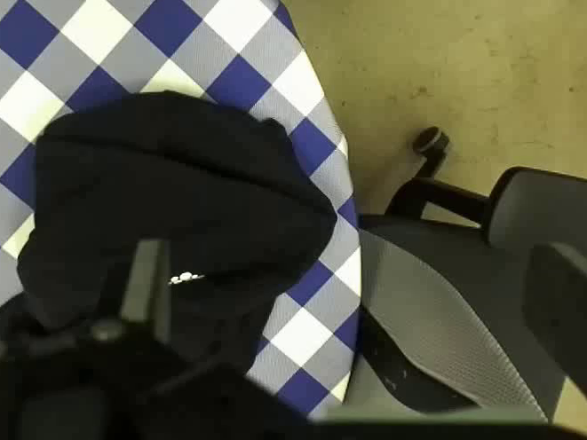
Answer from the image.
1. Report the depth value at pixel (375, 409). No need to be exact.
65 centimeters
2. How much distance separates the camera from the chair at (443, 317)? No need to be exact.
65 centimeters
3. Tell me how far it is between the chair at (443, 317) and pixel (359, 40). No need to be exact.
90 centimeters
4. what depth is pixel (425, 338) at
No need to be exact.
63 centimeters
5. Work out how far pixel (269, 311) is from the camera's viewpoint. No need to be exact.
59 centimeters
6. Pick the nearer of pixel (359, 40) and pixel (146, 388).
pixel (146, 388)
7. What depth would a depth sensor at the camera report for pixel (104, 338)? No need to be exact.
11 centimeters
